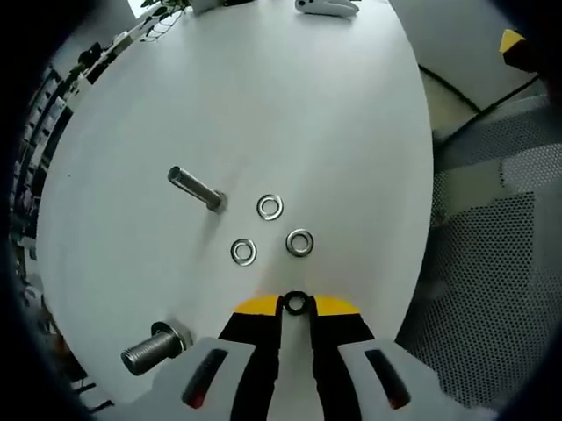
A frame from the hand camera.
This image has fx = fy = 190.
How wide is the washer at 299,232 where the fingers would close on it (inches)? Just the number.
0.8

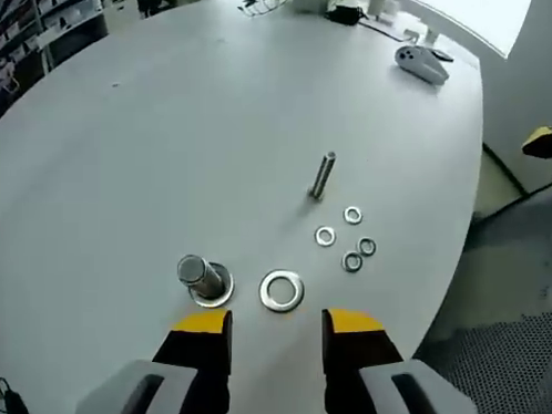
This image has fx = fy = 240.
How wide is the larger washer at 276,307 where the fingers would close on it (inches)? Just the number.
1.4

